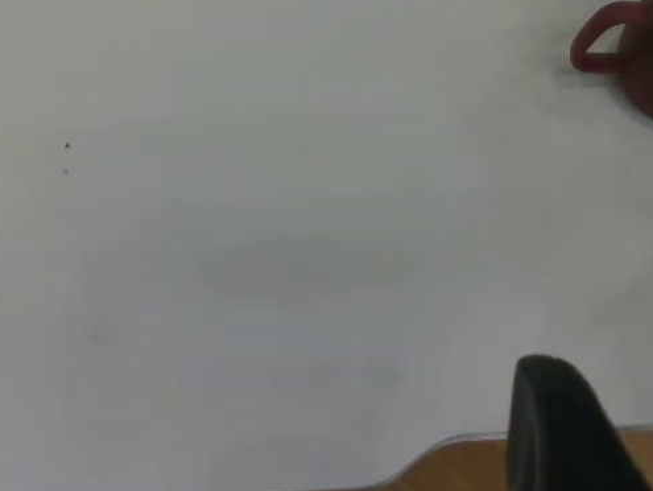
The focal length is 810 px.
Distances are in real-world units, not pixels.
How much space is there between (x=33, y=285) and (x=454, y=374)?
263 mm

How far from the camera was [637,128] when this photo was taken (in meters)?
0.55

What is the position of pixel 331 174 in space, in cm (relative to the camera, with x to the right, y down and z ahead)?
(0.4, -4.7, 53.5)

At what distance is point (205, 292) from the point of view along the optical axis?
50.1 cm

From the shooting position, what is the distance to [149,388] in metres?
0.48

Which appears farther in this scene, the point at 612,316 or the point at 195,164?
the point at 195,164

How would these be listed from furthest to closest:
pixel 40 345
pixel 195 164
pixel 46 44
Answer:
1. pixel 46 44
2. pixel 195 164
3. pixel 40 345

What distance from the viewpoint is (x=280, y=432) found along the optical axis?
0.47 meters

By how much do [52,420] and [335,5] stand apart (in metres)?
0.34

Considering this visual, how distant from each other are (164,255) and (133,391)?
8.7 centimetres

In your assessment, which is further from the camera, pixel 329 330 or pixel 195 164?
pixel 195 164

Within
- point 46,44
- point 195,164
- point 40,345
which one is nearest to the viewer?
point 40,345

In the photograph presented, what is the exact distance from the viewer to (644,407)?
471 millimetres

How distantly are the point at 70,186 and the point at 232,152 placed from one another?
0.11 m

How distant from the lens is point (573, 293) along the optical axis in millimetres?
500

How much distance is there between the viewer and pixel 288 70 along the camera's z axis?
1.868ft

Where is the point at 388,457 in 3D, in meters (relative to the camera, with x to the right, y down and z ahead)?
(0.035, 0.120, 0.460)

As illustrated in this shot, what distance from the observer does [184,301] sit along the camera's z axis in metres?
0.50

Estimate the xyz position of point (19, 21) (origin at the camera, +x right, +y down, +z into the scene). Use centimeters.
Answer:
(-22.3, -16.3, 58.7)

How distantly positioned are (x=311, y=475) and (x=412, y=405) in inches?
2.75

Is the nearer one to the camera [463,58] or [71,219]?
[71,219]

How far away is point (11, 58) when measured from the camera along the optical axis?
57.3cm

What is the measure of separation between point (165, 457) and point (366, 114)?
259 mm
